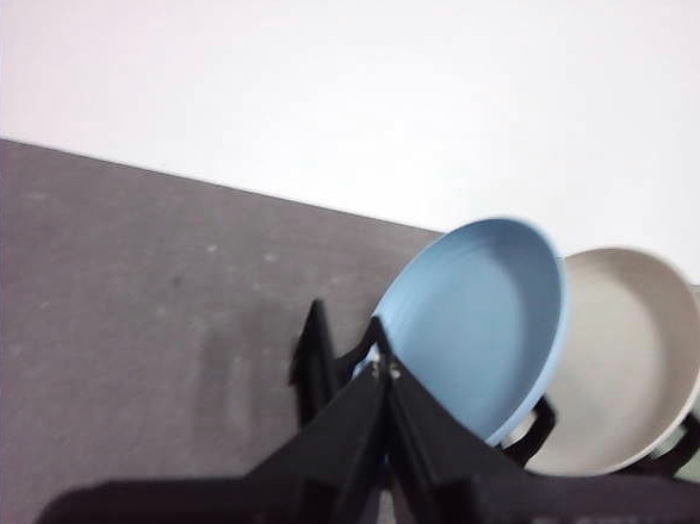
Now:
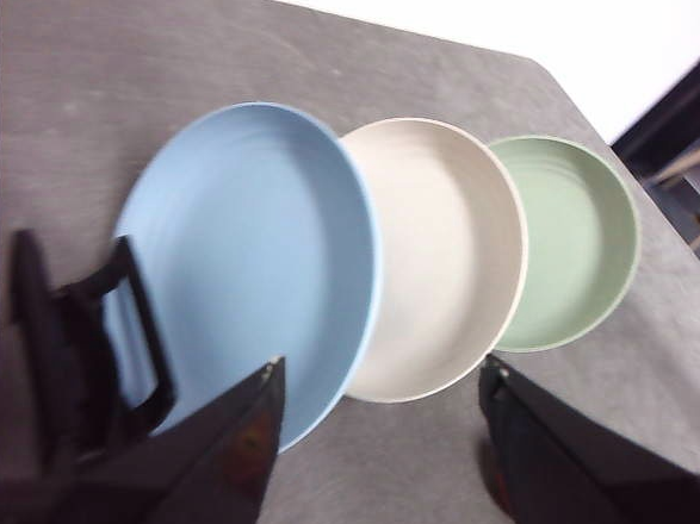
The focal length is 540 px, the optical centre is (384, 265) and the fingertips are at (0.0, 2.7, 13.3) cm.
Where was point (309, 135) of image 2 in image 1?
[520, 238]
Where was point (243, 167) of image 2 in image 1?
[463, 272]
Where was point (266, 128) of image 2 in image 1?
[483, 240]
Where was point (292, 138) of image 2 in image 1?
[503, 245]
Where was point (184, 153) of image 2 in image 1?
[419, 267]
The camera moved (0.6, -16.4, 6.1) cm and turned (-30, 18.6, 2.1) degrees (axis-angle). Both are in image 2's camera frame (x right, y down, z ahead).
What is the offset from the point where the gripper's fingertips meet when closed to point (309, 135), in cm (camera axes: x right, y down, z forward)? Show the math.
Same point in image 1: (520, 238)
Lens distortion: small
Without the rotation = (520, 238) rotated by (30, -18.6, -2.1) degrees = (339, -83)
Parallax in y = -83 - 135 = -218 px
Pixels from centre = -83 - 265 = -348 px
Depth = (focal length · move down - pixels from centre · move ahead) / parallax = (540 · (-16.4) - (-348) · 6.1) / (-218) = (-8856 - (-2122.8)) / (-218) = -6733.2 / (-218) = 30.9 cm
Right of the camera = (x - centre x) · depth / focal length = (309 - 384) · 30.9 / 540 = -4.3 cm
Down from the camera = (y - centre y) · depth / focal length = (135 - 265) · 30.9 / 540 = -7.4 cm
Offset = (right, down, depth) - fingertips = (-4.3, -7.4, 30.9) - (0.0, 2.7, 13.3) = (-4.3, -10.1, 17.6) cm
Between the fingers? no
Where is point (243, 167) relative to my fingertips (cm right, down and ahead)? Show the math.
Same point in image 1: (463, 272)
Lens distortion: small
Without the rotation = (463, 272) rotated by (30, -18.6, -2.1) degrees = (274, -41)
Parallax in y = -41 - 167 = -208 px
Pixels from centre = -41 - 265 = -306 px
Depth = (focal length · move down - pixels from centre · move ahead) / parallax = (540 · (-16.4) - (-306) · 6.1) / (-208) = (-8856 - (-1866.6)) / (-208) = -6989.4 / (-208) = 33.6 cm
Right of the camera = (x - centre x) · depth / focal length = (243 - 384) · 33.6 / 540 = -8.8 cm
Down from the camera = (y - centre y) · depth / focal length = (167 - 265) · 33.6 / 540 = -6.1 cm
Offset = (right, down, depth) - fingertips = (-8.8, -6.1, 33.6) - (0.0, 2.7, 13.3) = (-8.8, -8.8, 20.3) cm
Between the fingers? no
